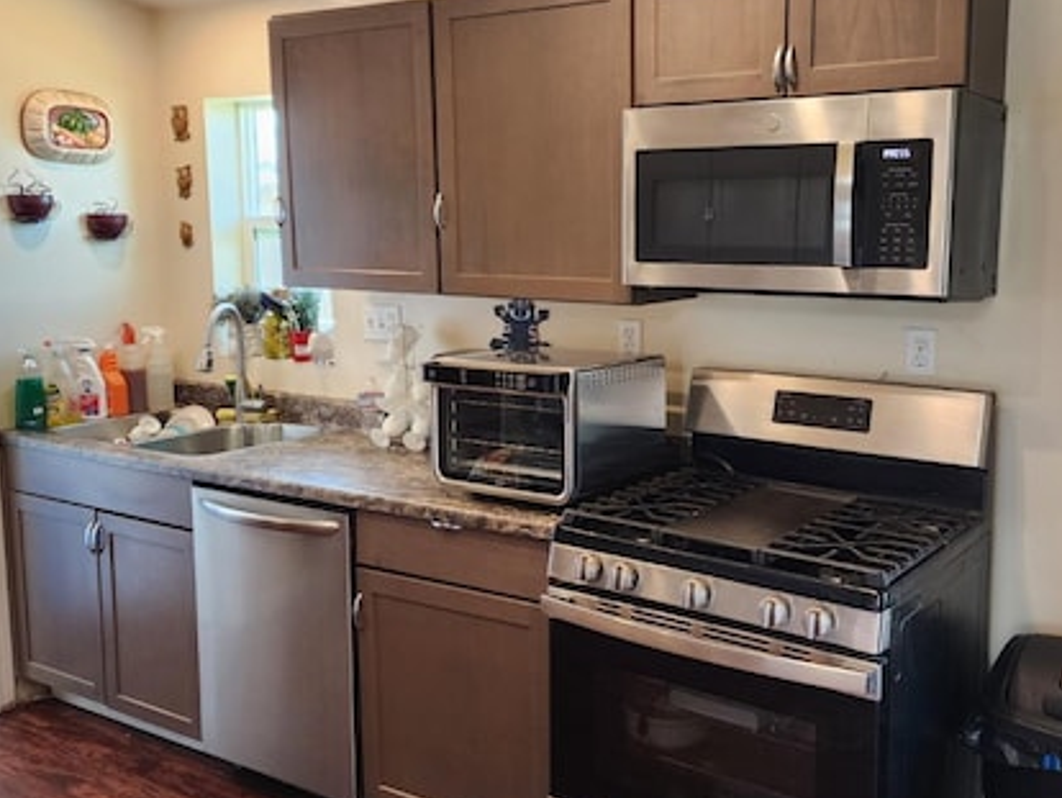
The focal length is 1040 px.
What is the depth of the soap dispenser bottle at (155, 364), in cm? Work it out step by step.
Edges: (153, 325), (162, 411)
Actual span ≈ 29.9 cm
Span in the image = sqrt((162 - 153)^2 + (411 - 325)^2) = 86 px
Distance = focal length * actual span / span in the image = 1040 * 29.9 / 86 = 361.6 cm
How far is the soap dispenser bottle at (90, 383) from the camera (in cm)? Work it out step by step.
Edges: (76, 339), (96, 418)
Actual span ≈ 26.9 cm
Span in the image = sqrt((96 - 76)^2 + (418 - 339)^2) = 81 px
Distance = focal length * actual span / span in the image = 1040 * 26.9 / 81 = 345.4 cm
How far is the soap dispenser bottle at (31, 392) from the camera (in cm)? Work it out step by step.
Edges: (28, 352), (31, 432)
Actual span ≈ 25.5 cm
Span in the image = sqrt((31 - 28)^2 + (432 - 352)^2) = 80 px
Distance = focal length * actual span / span in the image = 1040 * 25.5 / 80 = 331.5 cm
